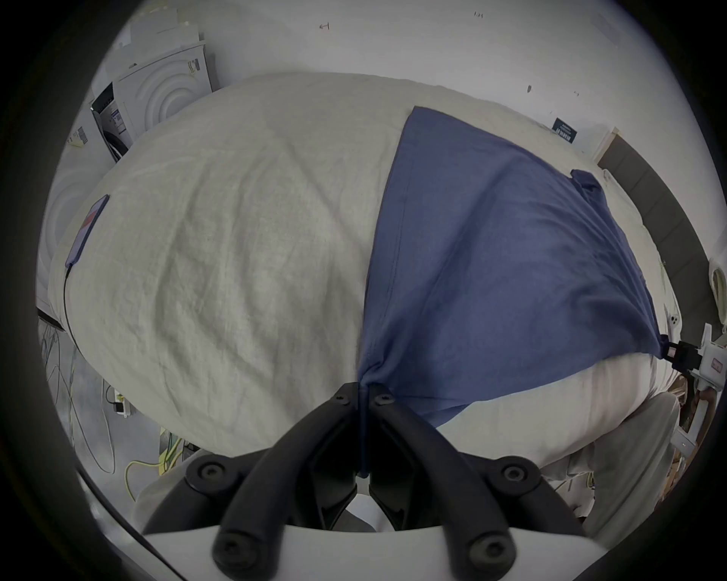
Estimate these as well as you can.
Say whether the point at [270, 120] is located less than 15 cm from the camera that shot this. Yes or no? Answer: No.
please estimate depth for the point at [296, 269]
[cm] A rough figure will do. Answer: 15
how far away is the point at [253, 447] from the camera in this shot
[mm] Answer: 101
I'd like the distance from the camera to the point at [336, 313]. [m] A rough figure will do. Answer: 0.14
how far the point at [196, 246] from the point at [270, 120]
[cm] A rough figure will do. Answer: 28
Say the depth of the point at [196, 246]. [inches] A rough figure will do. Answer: 6
